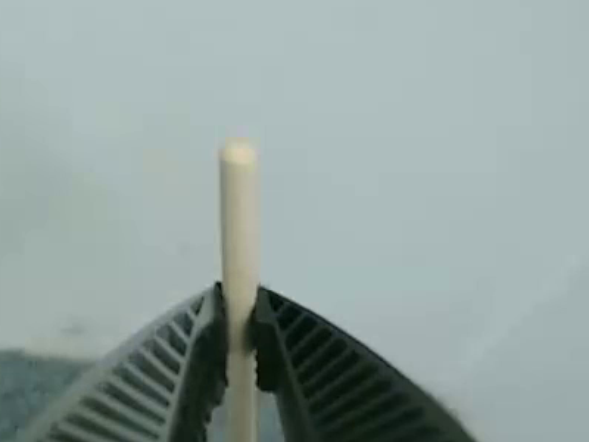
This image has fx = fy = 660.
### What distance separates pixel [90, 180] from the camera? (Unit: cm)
About 40.6 cm.

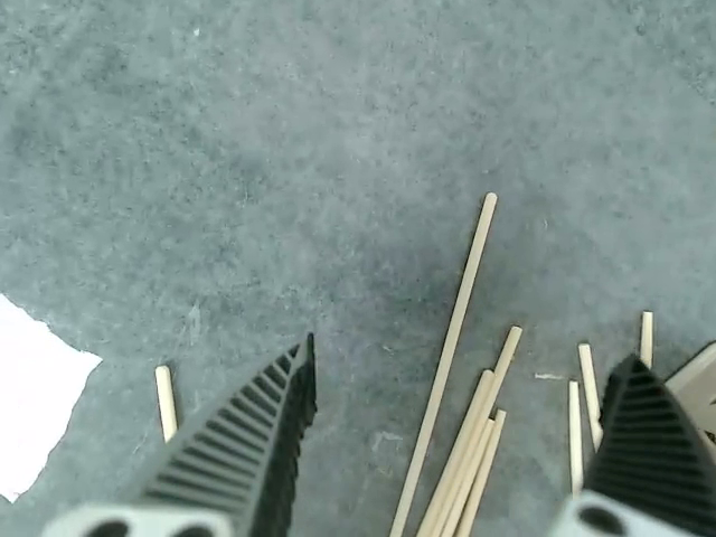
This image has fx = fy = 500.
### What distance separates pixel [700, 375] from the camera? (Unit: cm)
About 28.2 cm.

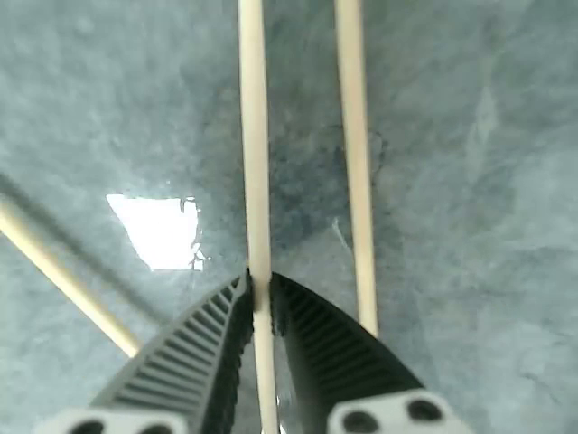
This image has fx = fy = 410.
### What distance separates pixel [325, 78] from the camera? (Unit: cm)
About 10.8 cm.

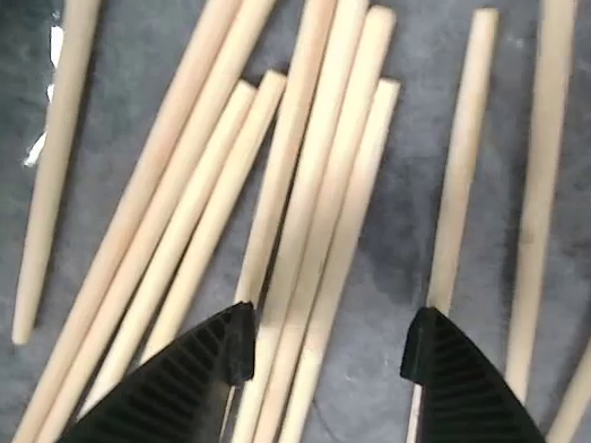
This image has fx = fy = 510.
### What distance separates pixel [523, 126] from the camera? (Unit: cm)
About 11.1 cm.

